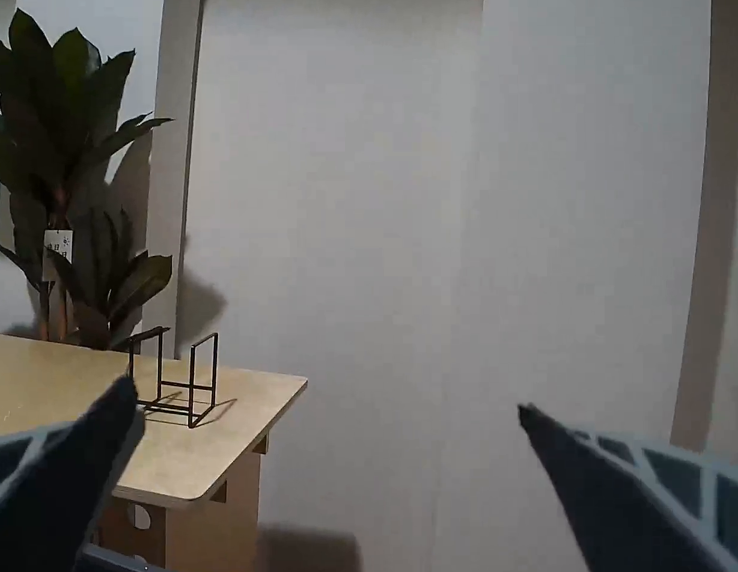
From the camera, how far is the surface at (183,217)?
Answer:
Somewhere near 1.641 m.
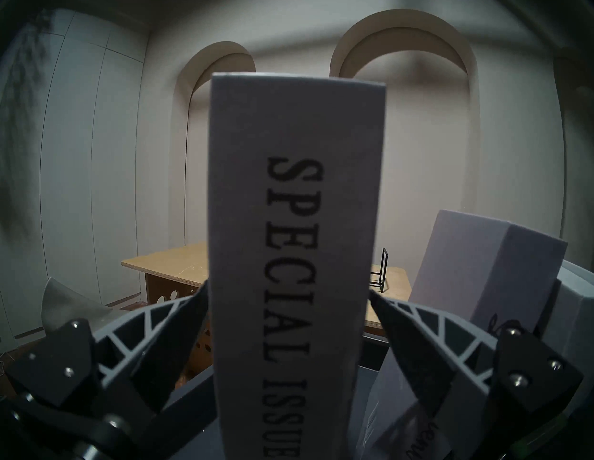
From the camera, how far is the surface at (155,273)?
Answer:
Somewhere near 0.878 m.
